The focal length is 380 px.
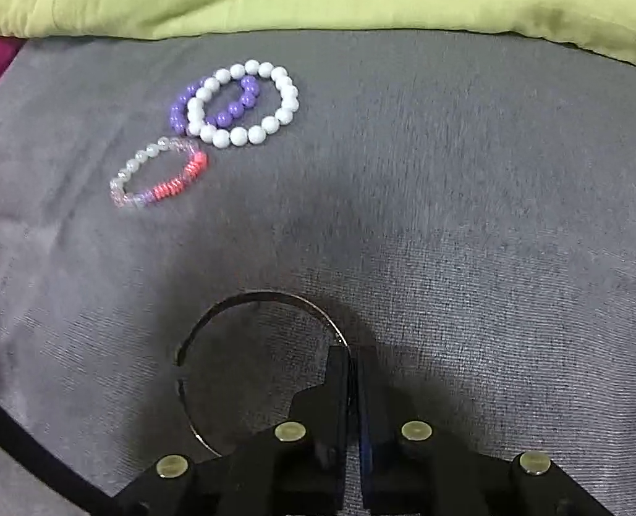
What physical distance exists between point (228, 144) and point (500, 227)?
140mm

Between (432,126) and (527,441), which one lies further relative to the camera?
(432,126)

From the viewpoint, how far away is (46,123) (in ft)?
0.834

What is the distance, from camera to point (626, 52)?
0.670 ft

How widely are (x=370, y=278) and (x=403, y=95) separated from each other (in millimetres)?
119

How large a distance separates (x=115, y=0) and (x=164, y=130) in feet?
0.624

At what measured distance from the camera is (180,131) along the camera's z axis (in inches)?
8.00

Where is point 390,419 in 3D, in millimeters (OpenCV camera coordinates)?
(16, 37, 80)

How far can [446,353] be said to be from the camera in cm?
12.3

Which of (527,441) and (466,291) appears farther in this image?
(466,291)

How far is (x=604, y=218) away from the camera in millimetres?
142

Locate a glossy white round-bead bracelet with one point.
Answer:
[245, 104]

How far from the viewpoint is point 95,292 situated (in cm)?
15.7

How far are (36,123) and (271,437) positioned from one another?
13.72 inches

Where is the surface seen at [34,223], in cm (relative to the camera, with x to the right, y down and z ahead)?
(-18.1, -2.2, 19.2)

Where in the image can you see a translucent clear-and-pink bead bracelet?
(159, 173)

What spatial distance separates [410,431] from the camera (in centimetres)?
7.4

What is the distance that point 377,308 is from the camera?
0.443ft

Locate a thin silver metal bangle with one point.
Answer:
[254, 302]

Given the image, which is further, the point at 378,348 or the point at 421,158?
the point at 421,158

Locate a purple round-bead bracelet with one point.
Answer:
(211, 109)
